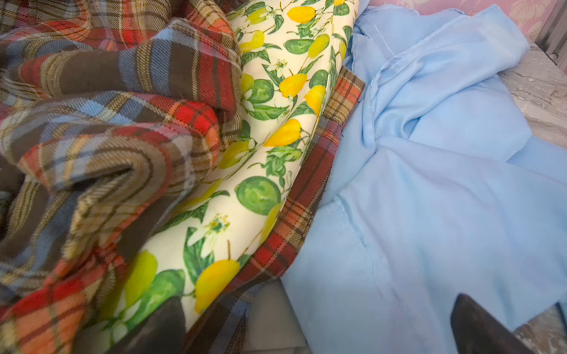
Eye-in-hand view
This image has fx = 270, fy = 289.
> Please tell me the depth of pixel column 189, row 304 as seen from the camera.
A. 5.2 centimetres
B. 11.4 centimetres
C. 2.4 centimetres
B
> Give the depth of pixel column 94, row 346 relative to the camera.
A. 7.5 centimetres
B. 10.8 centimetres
B
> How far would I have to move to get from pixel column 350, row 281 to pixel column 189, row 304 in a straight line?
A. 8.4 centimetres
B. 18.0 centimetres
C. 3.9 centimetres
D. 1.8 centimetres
A
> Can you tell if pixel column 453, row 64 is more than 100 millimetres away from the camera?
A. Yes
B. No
A
